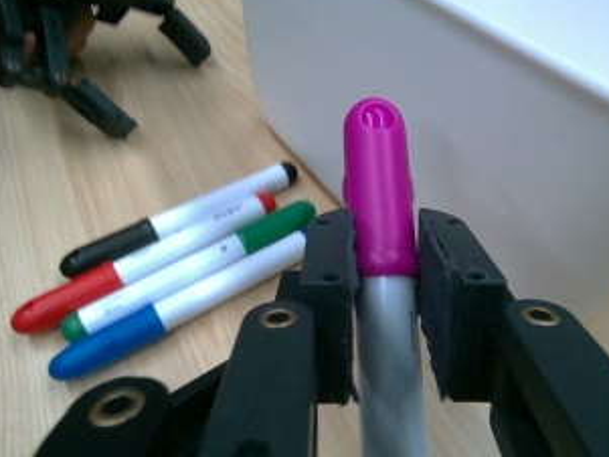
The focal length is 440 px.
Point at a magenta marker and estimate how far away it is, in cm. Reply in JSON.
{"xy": [375, 183], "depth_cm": 11.2}
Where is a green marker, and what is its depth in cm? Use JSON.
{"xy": [290, 219], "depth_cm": 24.3}
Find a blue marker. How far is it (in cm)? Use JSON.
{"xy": [132, 332], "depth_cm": 19.5}
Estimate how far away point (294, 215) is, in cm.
24.4
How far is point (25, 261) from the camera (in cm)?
22.8
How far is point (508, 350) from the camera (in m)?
0.068
